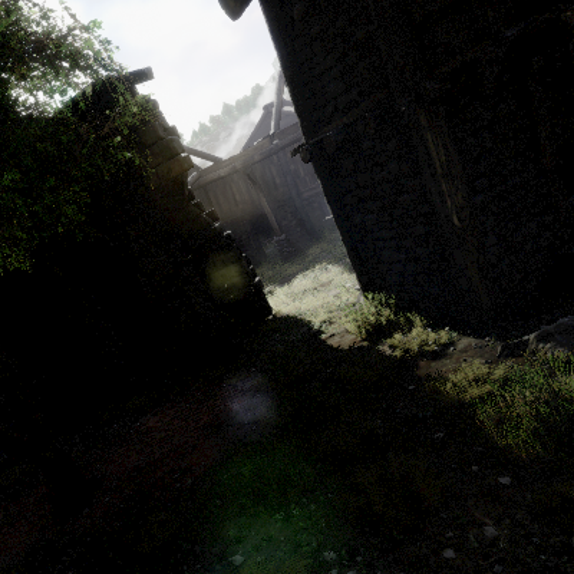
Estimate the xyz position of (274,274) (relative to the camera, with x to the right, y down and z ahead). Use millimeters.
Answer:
(-626, -487, 20338)

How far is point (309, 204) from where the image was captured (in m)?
23.6

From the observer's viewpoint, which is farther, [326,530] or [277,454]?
[277,454]

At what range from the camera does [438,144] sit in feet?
22.5

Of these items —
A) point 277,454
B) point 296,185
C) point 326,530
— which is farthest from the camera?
point 296,185

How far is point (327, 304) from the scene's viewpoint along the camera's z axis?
43.3 ft

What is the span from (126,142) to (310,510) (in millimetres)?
8443

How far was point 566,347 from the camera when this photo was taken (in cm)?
561

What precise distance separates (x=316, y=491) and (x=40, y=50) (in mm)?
5540

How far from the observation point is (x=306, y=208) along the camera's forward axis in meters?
23.7

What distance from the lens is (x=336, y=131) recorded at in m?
8.26

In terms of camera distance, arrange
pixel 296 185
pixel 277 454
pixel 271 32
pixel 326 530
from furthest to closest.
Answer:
pixel 296 185 > pixel 271 32 > pixel 277 454 > pixel 326 530

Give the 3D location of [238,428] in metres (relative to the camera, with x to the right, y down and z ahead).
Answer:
(-0.81, 2.33, 7.33)

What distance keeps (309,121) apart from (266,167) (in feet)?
49.4

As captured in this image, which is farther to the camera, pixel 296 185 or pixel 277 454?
pixel 296 185

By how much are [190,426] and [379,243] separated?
4900 mm

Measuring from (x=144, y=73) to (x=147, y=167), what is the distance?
1.79 metres

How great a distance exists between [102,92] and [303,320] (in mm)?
6970

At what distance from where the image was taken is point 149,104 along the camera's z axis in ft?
28.6

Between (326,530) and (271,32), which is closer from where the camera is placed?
(326,530)

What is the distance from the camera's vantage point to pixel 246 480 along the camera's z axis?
5615 mm

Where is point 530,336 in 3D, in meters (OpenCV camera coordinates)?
(3.10, 0.67, 6.29)

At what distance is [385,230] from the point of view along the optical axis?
338 inches
